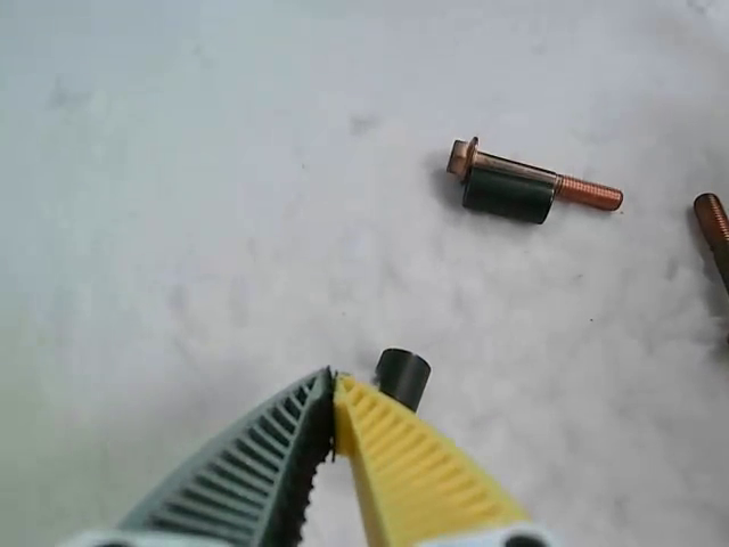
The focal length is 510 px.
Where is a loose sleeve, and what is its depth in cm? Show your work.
Location: (401, 376)
Opposite edges: (376, 367), (425, 387)
Size in the image = sqrt((425 - 376)**2 + (387 - 367)**2) = 53 px
True size ~ 1.7 cm
Depth = focal length * true size / size in the image = 510 * 1.7 / 53 = 16.4 cm
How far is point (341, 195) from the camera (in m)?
0.209
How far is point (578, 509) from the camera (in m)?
0.153
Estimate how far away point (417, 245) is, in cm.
19.8
